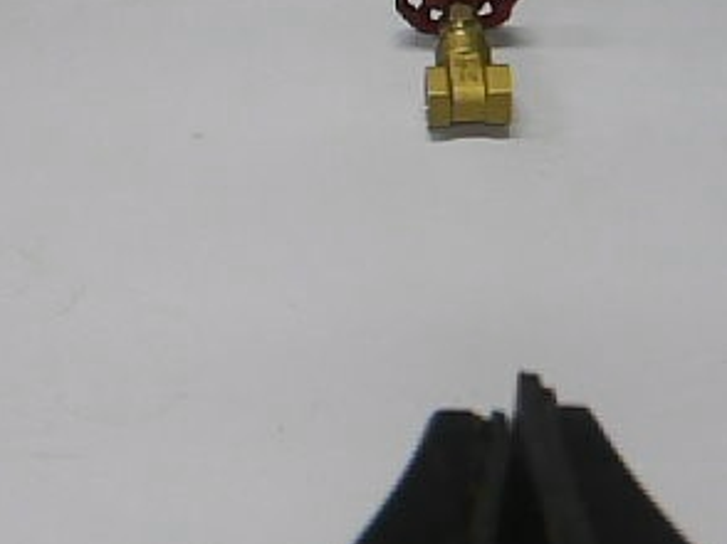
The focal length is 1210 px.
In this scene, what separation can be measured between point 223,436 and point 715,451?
155mm

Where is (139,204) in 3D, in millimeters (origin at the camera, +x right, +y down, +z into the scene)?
(-82, -26, 463)

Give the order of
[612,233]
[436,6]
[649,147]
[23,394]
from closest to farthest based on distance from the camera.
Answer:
[23,394] < [612,233] < [649,147] < [436,6]

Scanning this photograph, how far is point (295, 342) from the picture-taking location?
1.361 ft

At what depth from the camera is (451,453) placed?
0.114 metres

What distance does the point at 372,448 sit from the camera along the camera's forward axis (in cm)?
38.5

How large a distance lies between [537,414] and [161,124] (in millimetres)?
388

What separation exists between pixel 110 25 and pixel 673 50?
243 mm

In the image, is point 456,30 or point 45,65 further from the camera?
point 45,65

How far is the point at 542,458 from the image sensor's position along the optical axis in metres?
0.111

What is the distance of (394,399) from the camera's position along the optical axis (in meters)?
0.398

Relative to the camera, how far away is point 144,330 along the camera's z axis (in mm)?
422

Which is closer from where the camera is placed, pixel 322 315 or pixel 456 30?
pixel 322 315

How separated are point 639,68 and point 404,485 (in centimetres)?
42.6

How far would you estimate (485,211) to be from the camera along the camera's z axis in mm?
453

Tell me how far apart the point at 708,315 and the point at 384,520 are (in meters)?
0.336

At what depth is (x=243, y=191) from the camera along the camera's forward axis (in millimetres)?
465

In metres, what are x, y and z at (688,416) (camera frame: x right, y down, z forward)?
(0.105, 0.047, 0.386)

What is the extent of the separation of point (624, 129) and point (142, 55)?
204 mm

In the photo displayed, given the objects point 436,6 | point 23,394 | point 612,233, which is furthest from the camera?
point 436,6

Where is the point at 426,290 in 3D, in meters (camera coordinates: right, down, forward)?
(0.022, 0.007, 0.428)

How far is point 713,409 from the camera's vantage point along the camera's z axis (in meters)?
0.387

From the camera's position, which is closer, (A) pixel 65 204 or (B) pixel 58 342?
(B) pixel 58 342
